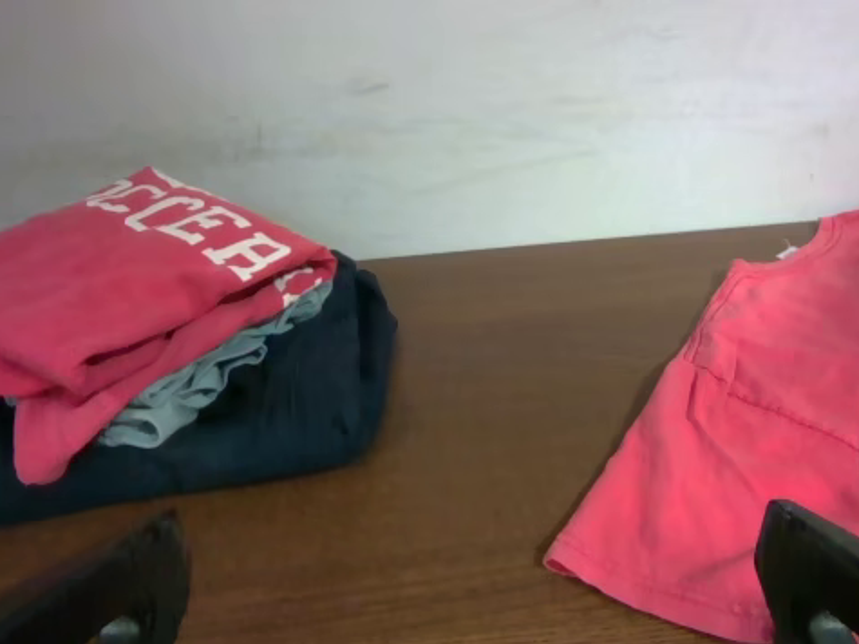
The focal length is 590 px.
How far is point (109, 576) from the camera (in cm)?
7.5
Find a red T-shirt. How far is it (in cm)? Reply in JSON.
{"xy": [856, 391], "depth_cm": 38.2}
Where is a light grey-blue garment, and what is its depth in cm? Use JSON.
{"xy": [163, 407], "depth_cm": 31.8}
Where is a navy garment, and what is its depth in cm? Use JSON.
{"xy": [288, 424], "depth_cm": 33.6}
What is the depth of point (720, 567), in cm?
27.7
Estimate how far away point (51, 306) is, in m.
0.295
